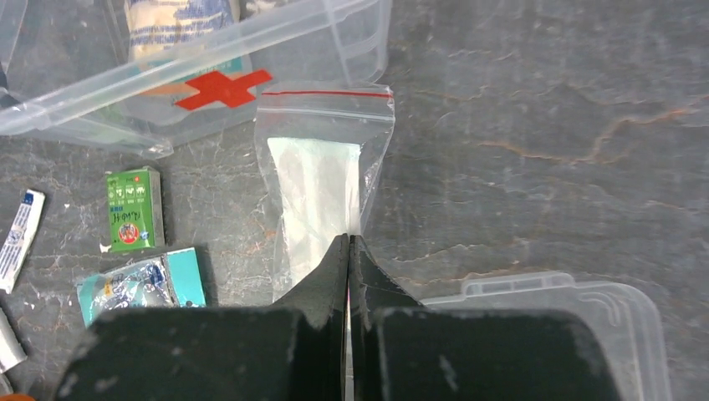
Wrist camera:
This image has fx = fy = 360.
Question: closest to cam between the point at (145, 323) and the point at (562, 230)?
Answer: The point at (145, 323)

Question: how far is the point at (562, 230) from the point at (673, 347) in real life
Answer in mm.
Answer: ~109 mm

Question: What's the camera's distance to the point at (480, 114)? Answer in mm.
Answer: ~262 mm

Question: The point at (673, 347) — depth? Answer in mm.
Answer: ~249 mm

